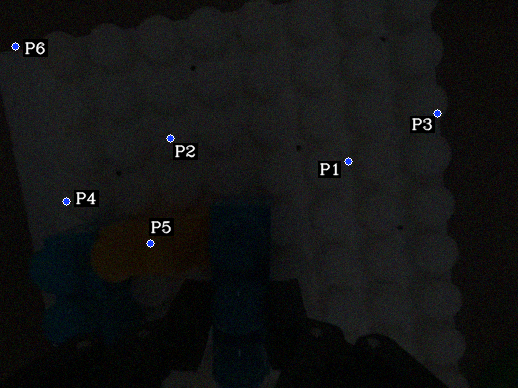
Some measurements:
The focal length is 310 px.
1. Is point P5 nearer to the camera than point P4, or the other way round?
point P5
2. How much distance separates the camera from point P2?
around 20 centimetres
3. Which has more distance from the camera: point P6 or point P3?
point P6
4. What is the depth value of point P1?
around 20 centimetres
